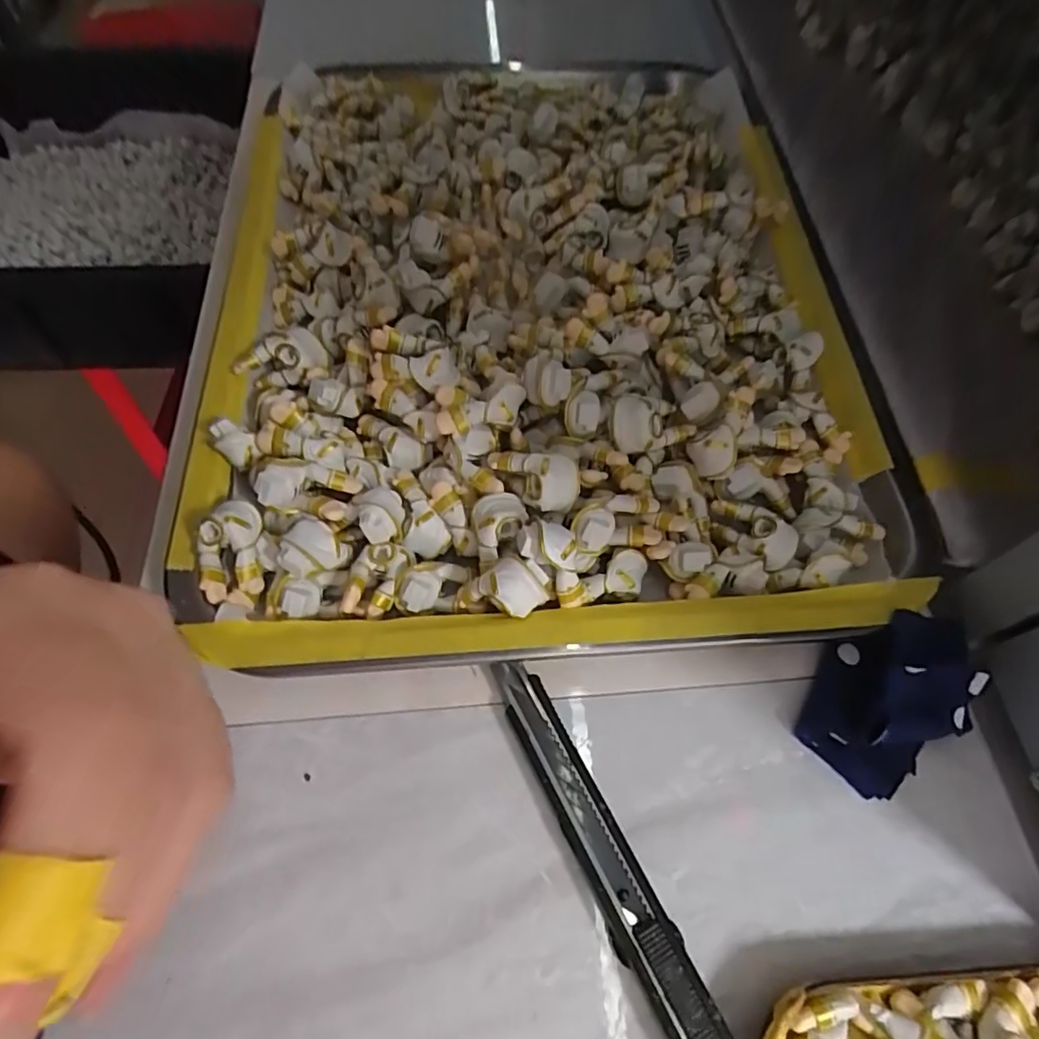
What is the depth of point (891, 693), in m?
0.168
